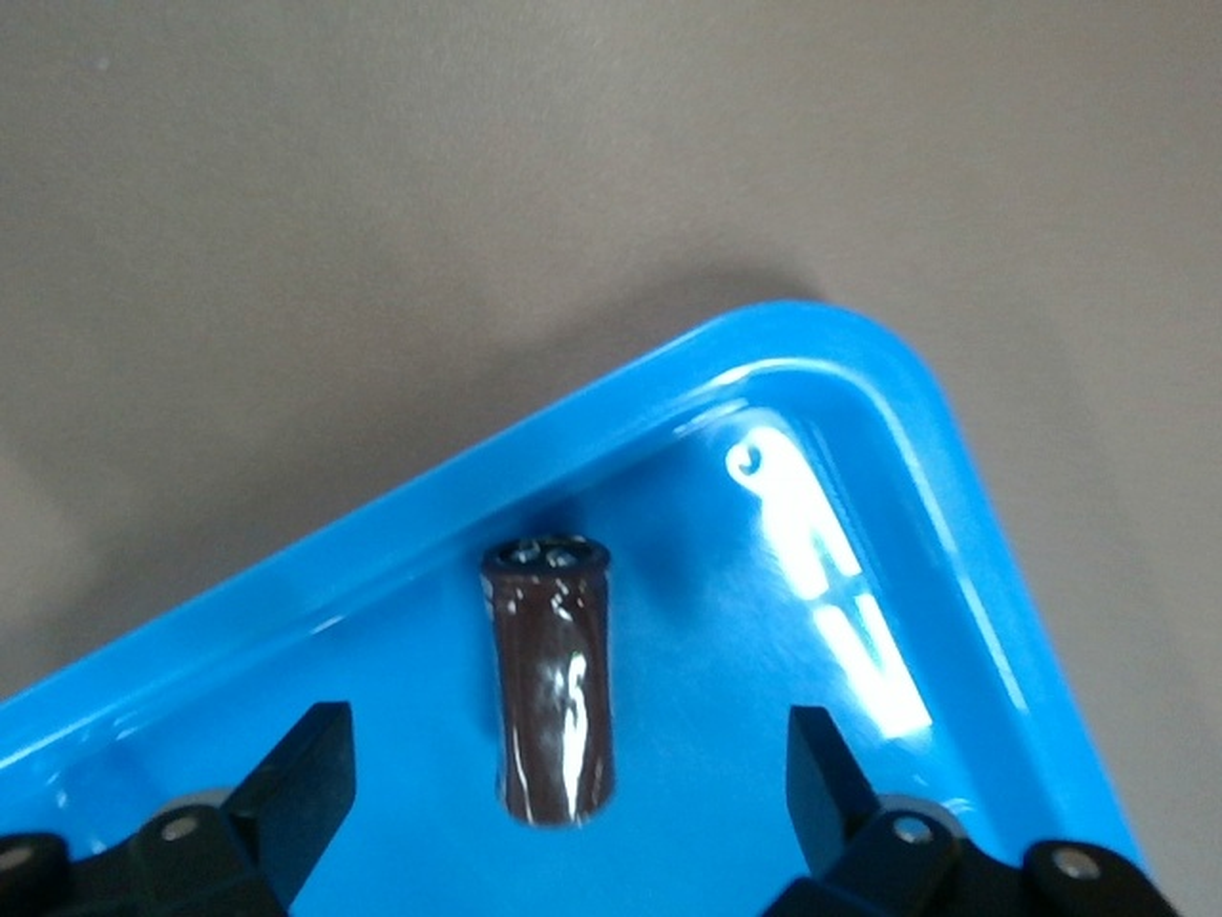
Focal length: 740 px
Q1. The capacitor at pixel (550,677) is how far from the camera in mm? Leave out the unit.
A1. 162

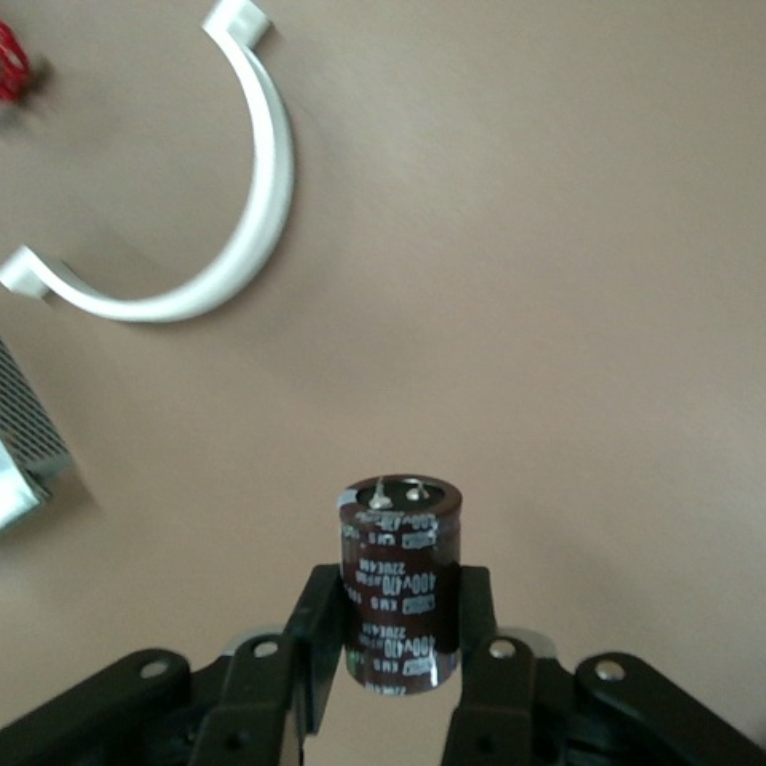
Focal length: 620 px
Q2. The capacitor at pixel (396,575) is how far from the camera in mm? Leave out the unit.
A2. 142

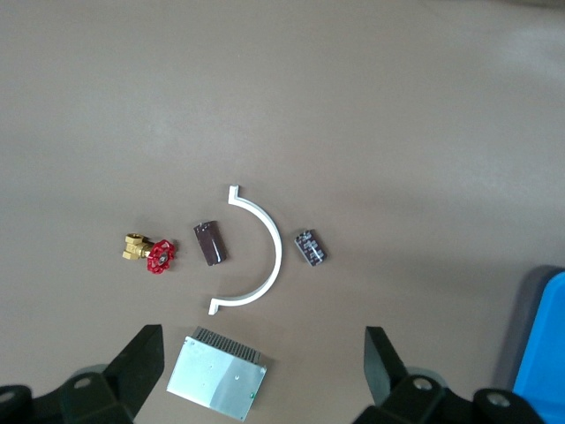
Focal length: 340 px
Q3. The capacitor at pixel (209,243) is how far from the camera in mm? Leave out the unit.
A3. 503

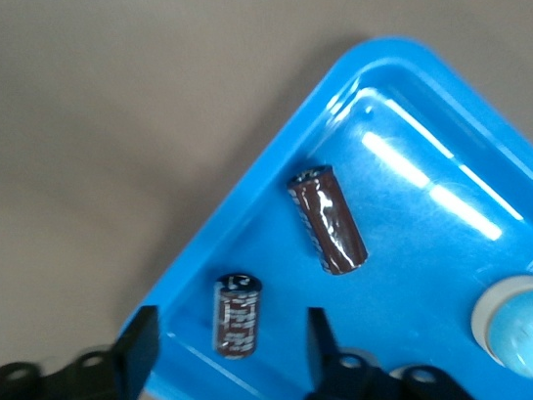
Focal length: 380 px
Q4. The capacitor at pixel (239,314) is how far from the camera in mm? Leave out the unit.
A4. 230

